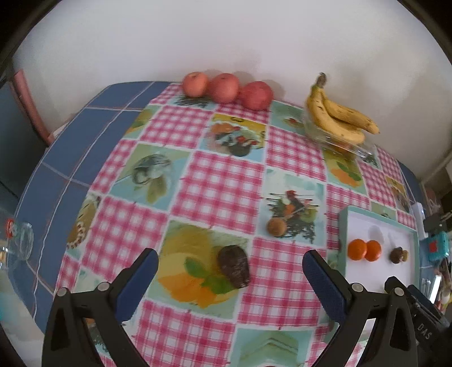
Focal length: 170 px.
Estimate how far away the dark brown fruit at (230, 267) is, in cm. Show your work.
Physical span ≈ 3.4 cm
Edge pixels: (220, 270), (248, 263)
Span in pixels = √((248 − 220)² + (270 − 263)²) = 29 px
Distance from the camera = focal length × physical span / span in pixels = 170 × 3.4 / 29 = 19.9 cm
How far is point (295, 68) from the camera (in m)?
0.321
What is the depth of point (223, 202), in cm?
25.4
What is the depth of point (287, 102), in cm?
40.7
